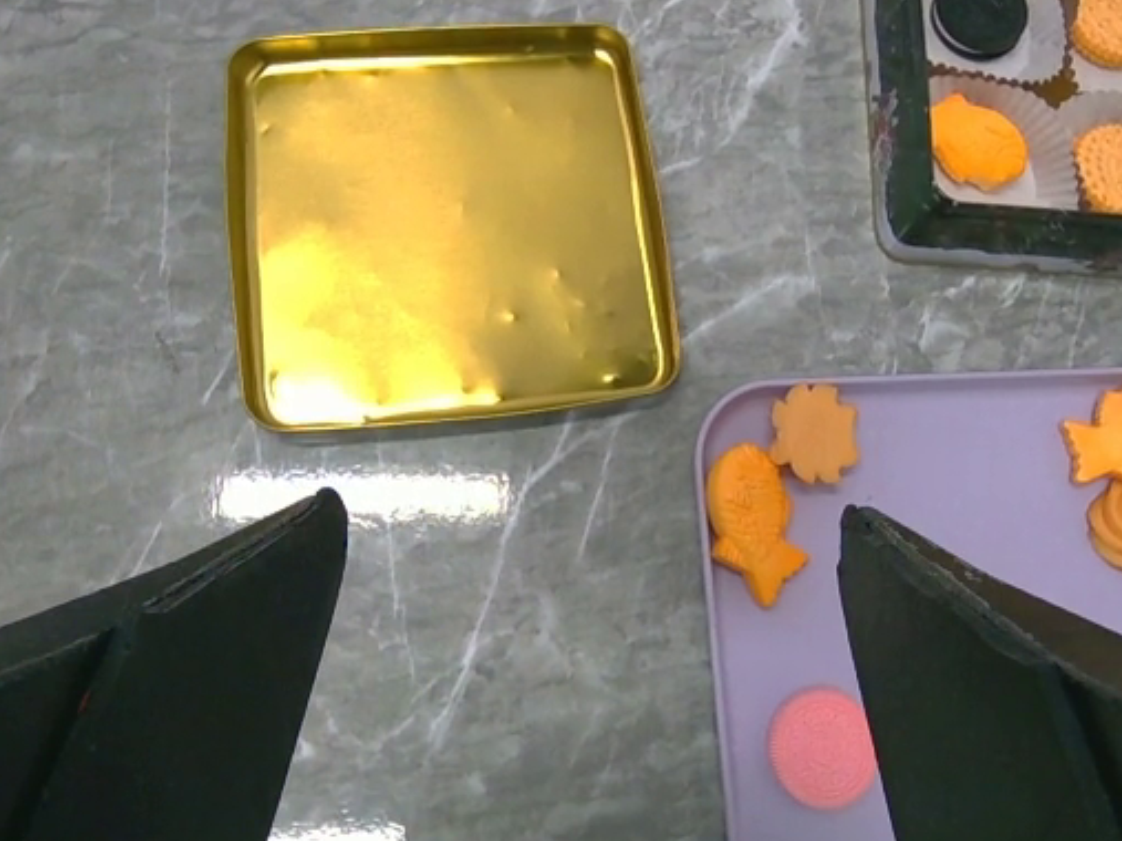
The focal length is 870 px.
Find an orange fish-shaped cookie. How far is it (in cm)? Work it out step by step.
Location: (746, 499)
Edges: (726, 452), (776, 601)
Apparent size = √((776 - 726)² + (601 - 452)²) = 157 px
Physical size ≈ 6.2 cm
Distance from the camera = focal length · physical size / apparent size = 870 · 6.2 / 157 = 34.4 cm
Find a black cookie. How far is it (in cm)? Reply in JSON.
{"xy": [977, 7], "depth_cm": 41.6}
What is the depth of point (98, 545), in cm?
32.5
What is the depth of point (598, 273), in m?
0.37
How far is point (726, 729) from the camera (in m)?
0.34
